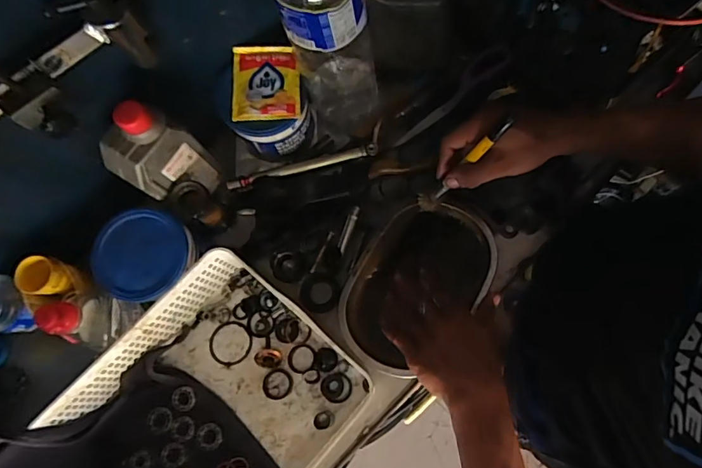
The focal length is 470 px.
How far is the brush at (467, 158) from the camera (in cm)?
51.7
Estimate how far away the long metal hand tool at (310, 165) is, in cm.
61.4
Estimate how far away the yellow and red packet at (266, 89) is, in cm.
56.2
